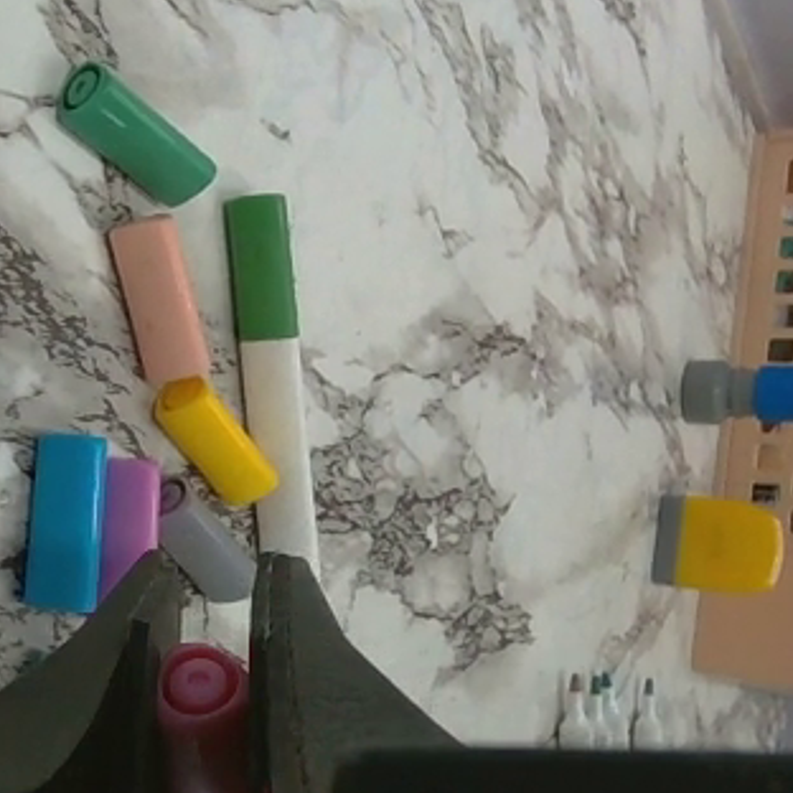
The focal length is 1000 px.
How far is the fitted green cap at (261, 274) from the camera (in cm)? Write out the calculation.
True size ≈ 2.9 cm
Endpoints: (253, 197), (269, 339)
Apparent size = sqrt((269 - 253)^2 + (339 - 197)^2) = 143 px
Distance from the camera = focal length * true size / apparent size = 1000 * 2.9 / 143 = 20.3 cm
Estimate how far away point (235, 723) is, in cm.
11.0
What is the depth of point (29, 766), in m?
0.073
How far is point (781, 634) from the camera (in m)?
0.517
